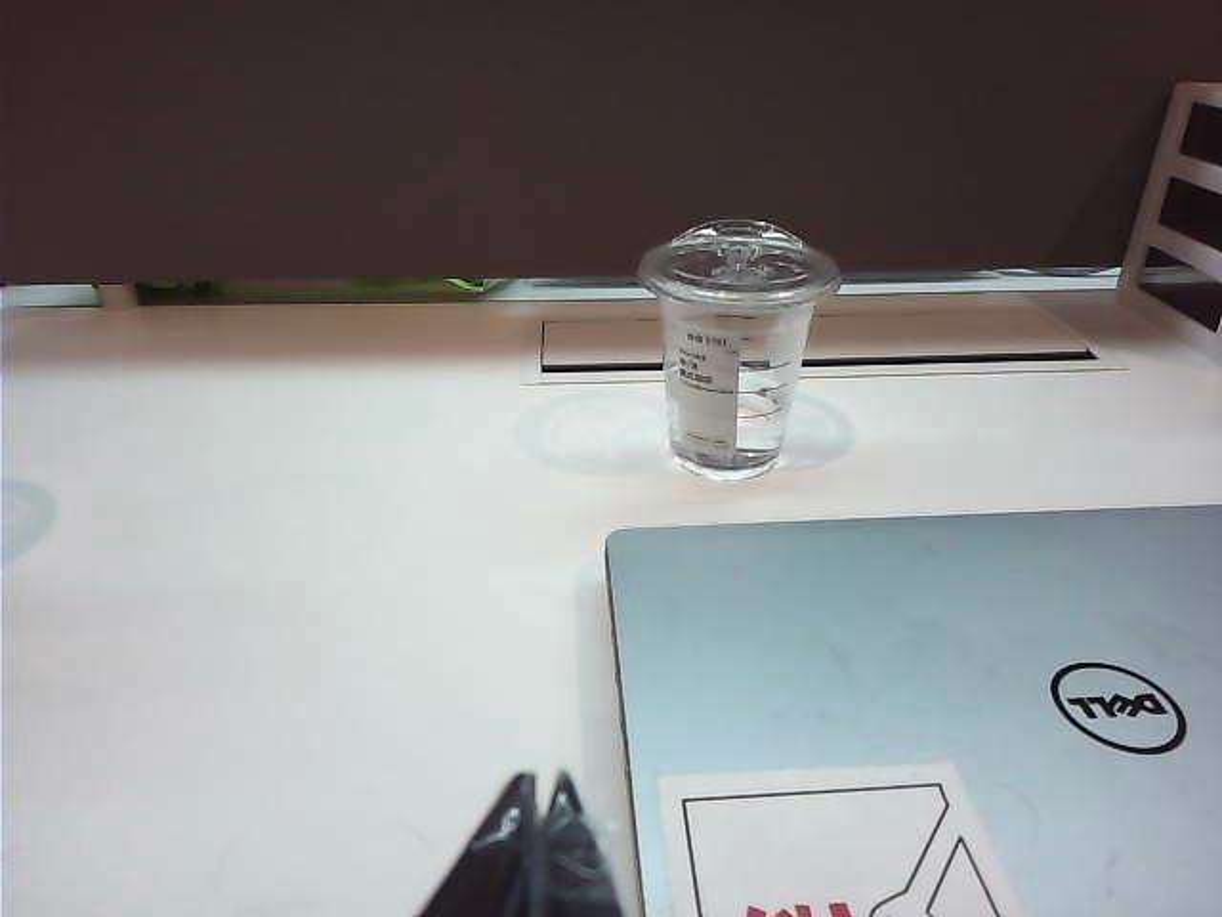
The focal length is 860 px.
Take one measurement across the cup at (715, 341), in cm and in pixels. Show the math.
Real size: about 12.5 cm
Edge pixels: (676, 454), (758, 222)
Apparent size = sqrt((758 - 676)^2 + (454 - 222)^2) = 246 px
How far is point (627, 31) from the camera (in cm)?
57.4
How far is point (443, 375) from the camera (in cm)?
55.6
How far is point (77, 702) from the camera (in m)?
0.309
